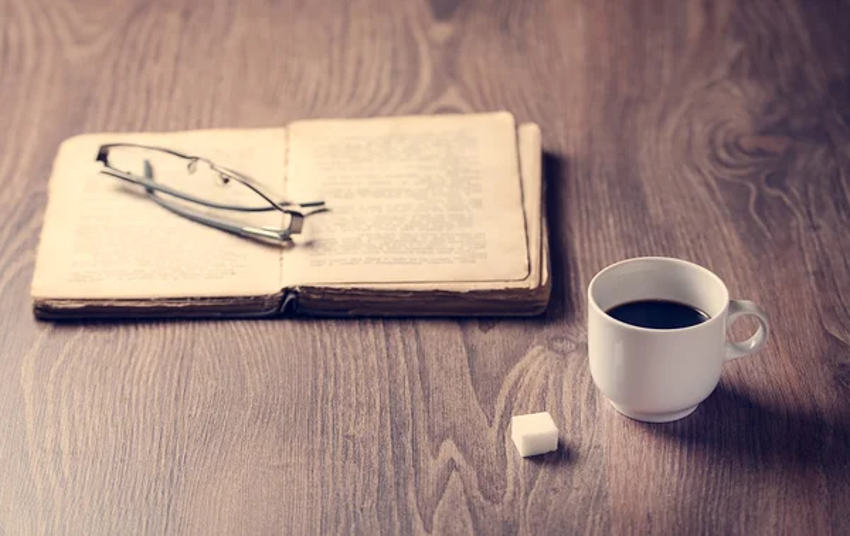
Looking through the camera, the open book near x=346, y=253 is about 35.3 in away.
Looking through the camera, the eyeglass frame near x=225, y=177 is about 37.3 in away.
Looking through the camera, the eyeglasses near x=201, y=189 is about 37.6 in away.
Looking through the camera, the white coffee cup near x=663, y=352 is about 30.1 in away.
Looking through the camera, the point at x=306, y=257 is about 35.3 in away.
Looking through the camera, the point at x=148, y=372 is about 33.6 in away.
